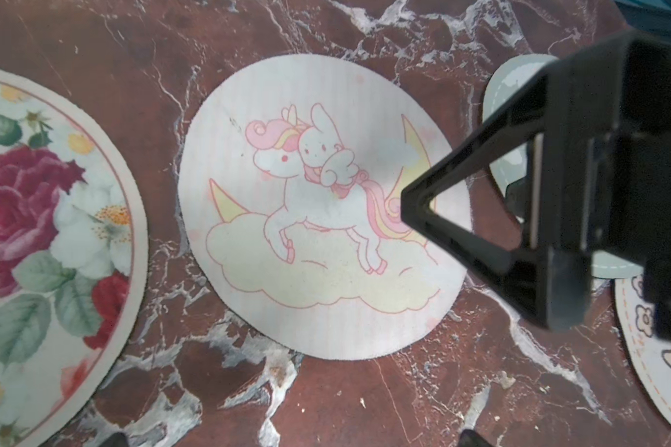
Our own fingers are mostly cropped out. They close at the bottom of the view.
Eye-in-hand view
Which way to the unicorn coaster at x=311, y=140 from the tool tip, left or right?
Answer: right
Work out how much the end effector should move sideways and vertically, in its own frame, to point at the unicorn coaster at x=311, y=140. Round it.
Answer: 1 centimetre right, 6 centimetres up
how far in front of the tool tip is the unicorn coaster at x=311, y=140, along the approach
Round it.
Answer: 14 centimetres
